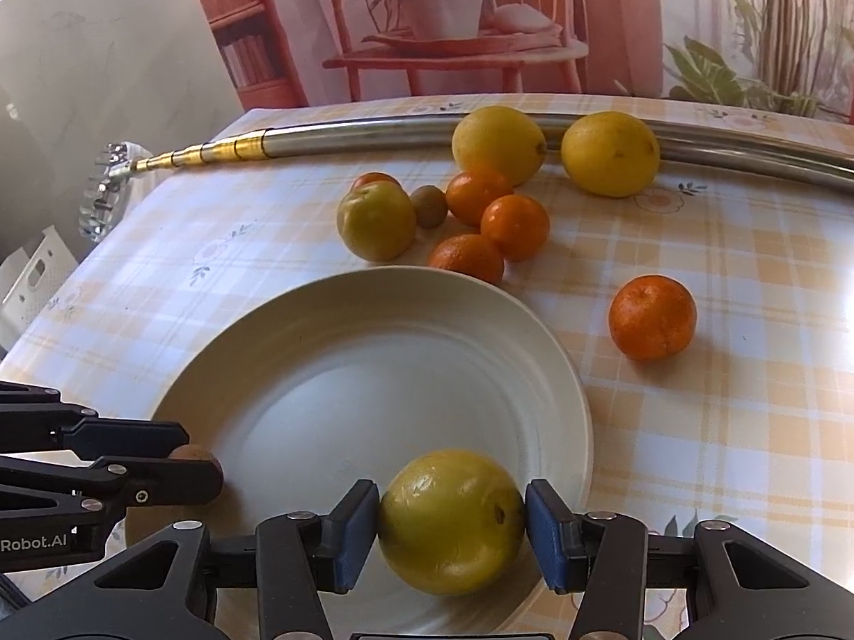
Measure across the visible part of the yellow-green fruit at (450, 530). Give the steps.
Physical size ≈ 3.9 cm
Opposite edges: (447, 448), (454, 595)
Size in pixels = √((454 − 447)² + (595 − 448)²) = 147 px
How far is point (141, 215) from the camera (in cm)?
45.4
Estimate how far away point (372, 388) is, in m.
0.237
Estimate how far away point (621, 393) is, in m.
0.215
